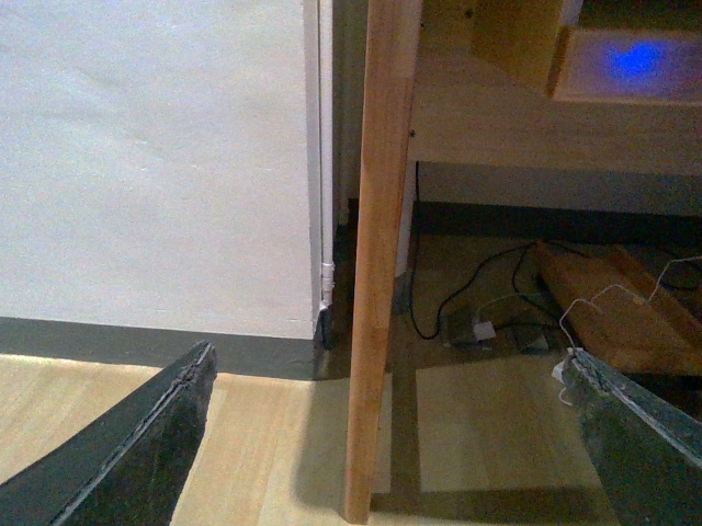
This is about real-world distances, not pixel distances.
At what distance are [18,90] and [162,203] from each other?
253 millimetres

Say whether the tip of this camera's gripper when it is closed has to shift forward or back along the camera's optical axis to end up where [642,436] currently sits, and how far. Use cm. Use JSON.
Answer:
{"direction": "back", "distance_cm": 2.4}

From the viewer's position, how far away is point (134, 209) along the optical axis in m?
0.74

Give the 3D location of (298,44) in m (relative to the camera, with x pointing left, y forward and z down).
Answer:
(0.072, 0.605, -0.313)

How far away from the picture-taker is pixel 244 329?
33.80 inches

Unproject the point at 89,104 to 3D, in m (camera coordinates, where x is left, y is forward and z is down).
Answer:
(0.392, 0.651, -0.248)

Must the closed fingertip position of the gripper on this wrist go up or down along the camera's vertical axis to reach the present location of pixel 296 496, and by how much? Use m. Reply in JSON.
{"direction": "down", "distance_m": 0.369}

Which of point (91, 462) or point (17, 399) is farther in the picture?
point (17, 399)

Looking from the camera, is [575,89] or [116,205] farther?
[116,205]

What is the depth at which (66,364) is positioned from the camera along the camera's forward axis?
3.174ft

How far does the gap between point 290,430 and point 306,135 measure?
0.56 m

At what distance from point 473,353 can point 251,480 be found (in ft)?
1.93

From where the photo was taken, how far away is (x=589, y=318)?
1033 mm

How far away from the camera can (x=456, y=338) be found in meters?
1.10

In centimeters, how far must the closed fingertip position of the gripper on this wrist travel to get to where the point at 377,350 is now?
39.1

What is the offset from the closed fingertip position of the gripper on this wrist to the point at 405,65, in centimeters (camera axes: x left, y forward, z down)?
(-3.1, 21.6, -17.0)

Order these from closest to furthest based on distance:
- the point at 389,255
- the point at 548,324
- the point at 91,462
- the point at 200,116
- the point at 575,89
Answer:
the point at 91,462 < the point at 575,89 < the point at 389,255 < the point at 200,116 < the point at 548,324

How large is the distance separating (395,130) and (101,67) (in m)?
0.51

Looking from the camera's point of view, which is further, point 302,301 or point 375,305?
point 302,301

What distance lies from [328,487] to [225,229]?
0.48 m

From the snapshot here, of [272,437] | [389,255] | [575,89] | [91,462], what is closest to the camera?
[91,462]

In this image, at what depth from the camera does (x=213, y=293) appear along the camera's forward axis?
0.82 metres

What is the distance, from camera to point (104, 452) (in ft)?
0.22

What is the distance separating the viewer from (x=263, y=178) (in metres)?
0.71

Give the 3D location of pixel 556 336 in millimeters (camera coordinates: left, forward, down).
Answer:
(-539, 1139, 177)

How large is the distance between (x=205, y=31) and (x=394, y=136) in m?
0.40

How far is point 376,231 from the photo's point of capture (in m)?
0.41
